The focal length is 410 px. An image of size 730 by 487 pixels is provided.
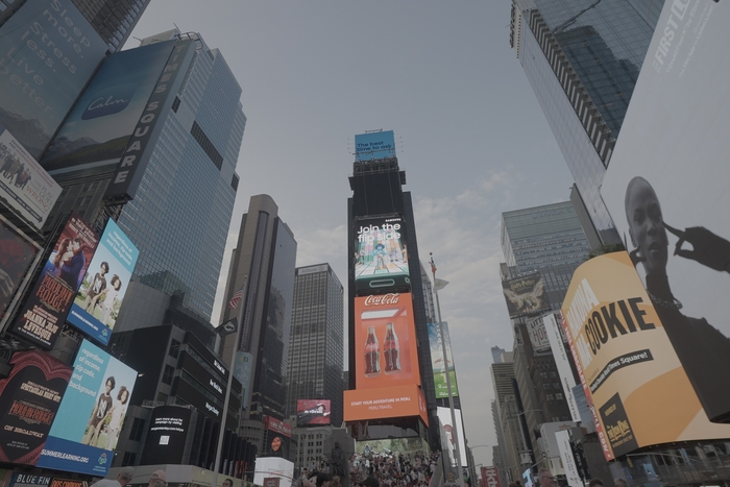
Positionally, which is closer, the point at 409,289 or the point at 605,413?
the point at 605,413

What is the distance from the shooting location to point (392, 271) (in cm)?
5488

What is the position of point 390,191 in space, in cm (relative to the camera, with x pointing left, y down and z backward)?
(-455, -929, -7375)

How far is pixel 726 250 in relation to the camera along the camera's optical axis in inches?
469

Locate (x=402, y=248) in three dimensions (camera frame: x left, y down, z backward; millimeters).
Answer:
(-5145, 725, -57531)

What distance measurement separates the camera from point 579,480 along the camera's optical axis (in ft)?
112

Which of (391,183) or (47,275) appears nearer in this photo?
(47,275)

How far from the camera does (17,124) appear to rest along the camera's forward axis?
36.6 m

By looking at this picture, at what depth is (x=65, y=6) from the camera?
41062mm

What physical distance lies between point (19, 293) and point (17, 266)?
67.8 inches

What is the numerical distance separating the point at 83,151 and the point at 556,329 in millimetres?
71811

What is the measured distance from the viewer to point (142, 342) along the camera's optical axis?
215 feet

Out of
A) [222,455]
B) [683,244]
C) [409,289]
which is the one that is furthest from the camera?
[222,455]

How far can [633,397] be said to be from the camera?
27953 mm

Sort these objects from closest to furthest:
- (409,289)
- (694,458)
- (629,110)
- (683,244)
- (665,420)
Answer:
(683,244)
(629,110)
(665,420)
(694,458)
(409,289)

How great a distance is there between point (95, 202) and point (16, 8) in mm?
18526

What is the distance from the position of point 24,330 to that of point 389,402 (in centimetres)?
3207

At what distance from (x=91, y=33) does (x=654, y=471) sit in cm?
6638

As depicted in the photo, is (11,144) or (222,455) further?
(222,455)

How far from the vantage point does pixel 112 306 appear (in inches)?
1449

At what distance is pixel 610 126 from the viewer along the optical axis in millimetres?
68250

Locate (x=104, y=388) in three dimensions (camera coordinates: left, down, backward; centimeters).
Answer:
(2351, 1310, -3741)

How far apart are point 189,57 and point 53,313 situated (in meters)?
33.2
